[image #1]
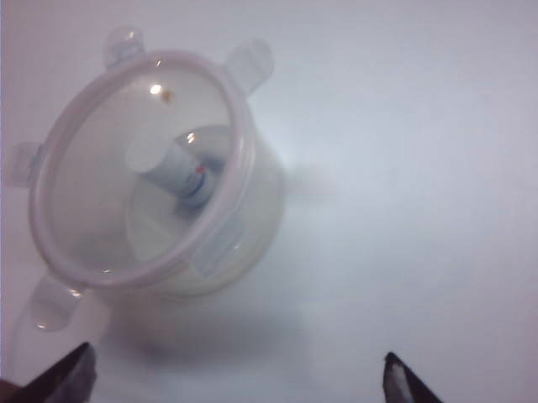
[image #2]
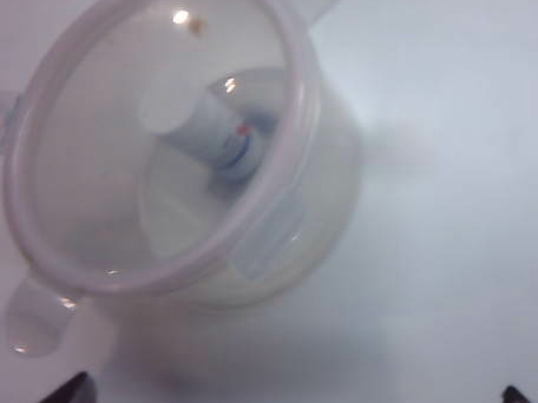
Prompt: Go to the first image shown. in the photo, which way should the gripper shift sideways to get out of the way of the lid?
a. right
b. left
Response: a. right

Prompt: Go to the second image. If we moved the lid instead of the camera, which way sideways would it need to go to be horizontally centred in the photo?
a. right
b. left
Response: a. right

